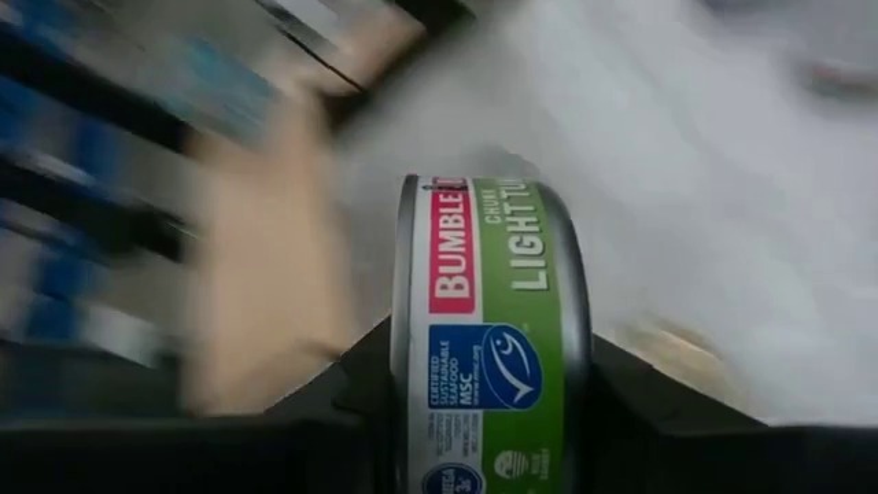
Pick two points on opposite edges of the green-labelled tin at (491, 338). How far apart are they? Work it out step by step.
Real span ≈ 3.4 cm
Edges: (390, 333), (589, 343)
Apparent span = √((589 - 390)² + (343 - 333)²) = 199 px
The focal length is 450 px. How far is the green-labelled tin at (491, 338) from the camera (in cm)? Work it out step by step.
Depth = focal length × real span / apparent span = 450 × 3.4 / 199 = 7.7 cm
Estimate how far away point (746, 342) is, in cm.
30.6
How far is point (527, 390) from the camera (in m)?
0.071
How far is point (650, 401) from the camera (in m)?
0.064
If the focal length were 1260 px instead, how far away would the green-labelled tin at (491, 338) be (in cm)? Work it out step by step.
Depth = focal length × real span / apparent span = 1260 × 3.4 / 199 = 21.5 cm
